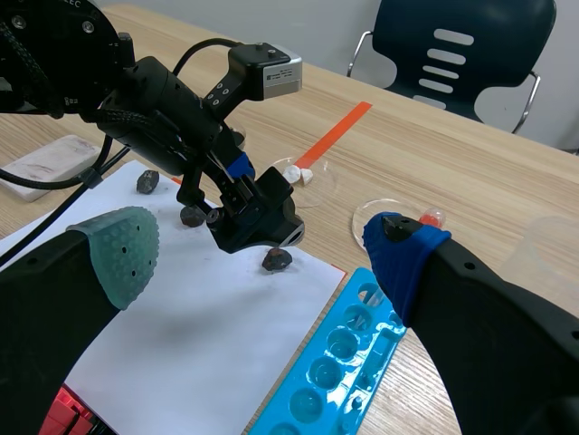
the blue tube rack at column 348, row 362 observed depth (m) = 0.274
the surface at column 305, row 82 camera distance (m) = 0.614
